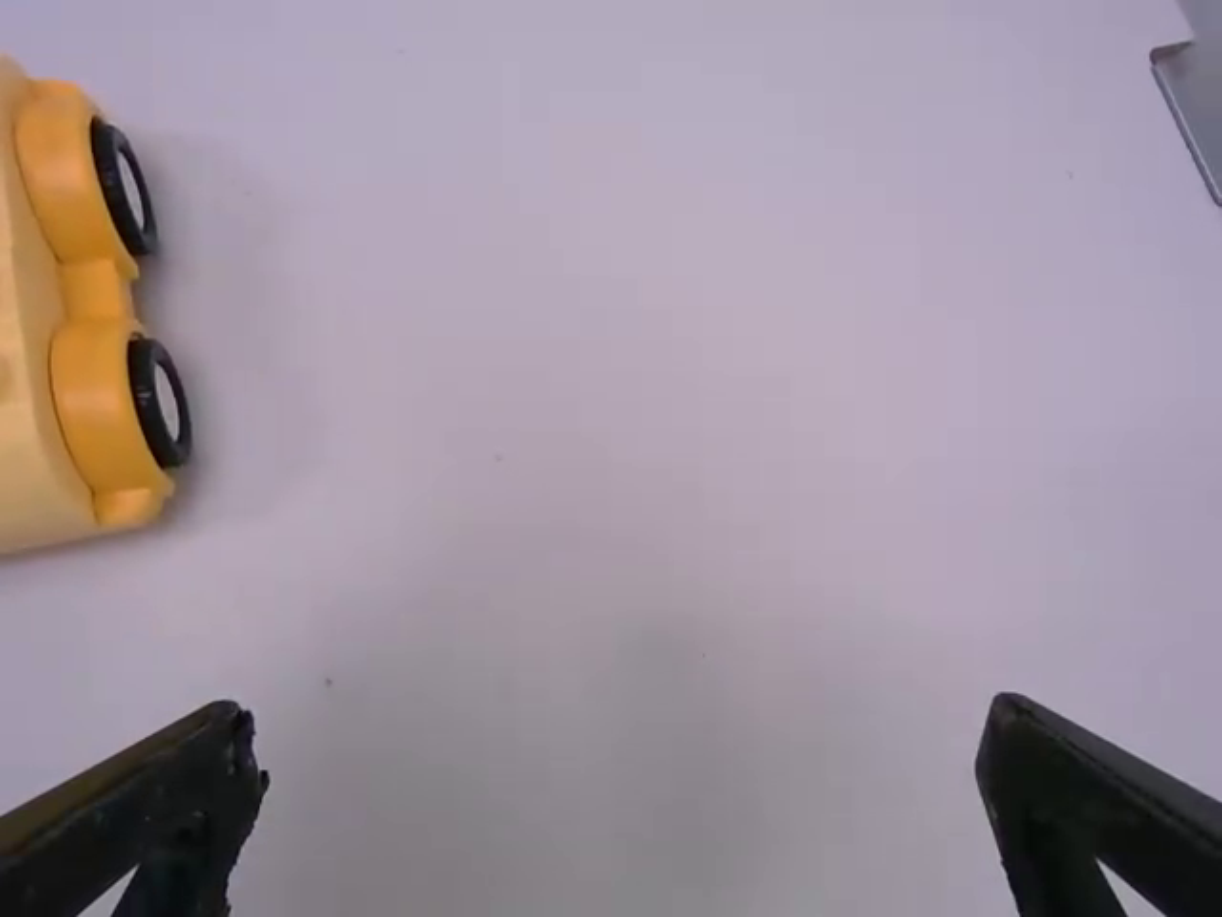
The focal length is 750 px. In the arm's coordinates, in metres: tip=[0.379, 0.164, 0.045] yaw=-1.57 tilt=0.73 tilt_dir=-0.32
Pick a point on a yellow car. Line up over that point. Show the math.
Yellow car: pixel (96, 419)
Where the gripper would land: (524, 699)
Offset right in the image ≈ -0.082 m
Offset up in the image ≈ 0.050 m
Image right, in the arm's axes = (cos(yaw), sin(yaw)) = (cos(-1.57), sin(-1.57)) = (0.001, -1.000)
Image up, in the arm's axes = (-sin(yaw), cos(yaw)) = (1.000, 0.001)
Move = offset right × image right + offset up × image up = -0.082 × (0.001, -1.000) + 0.050 × (1.000, 0.001) = (0.050, 0.082) m
Goal = tip + move = (0.379, 0.164) + (0.050, 0.082) = (0.429, 0.246) m
Distance to move = √(0.050² + 0.082²) = 0.096 m
Lined up to begin with (within 0.02 m)? 0.096 ≥ 0.02, so no
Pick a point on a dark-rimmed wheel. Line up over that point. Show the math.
Dark-rimmed wheel: pixel (121, 176)
Where the gripper would land: (524, 699)
Offset right in the image ≈ -0.086 m
Offset up in the image ≈ 0.101 m
Image right, in the arm's axes = (cos(yaw), sin(yaw)) = (cos(-1.57), sin(-1.57)) = (0.001, -1.000)
Image up, in the arm's axes = (-sin(yaw), cos(yaw)) = (1.000, 0.001)
Move = offset right × image right + offset up × image up = -0.086 × (0.001, -1.000) + 0.101 × (1.000, 0.001) = (0.101, 0.086) m
Goal = tip + move = (0.379, 0.164) + (0.101, 0.086) = (0.480, 0.250) m
Distance to move = √(0.101² + 0.086²) = 0.133 m
Lined up to begin with (within 0.02 m)? 0.133 ≥ 0.02, so no
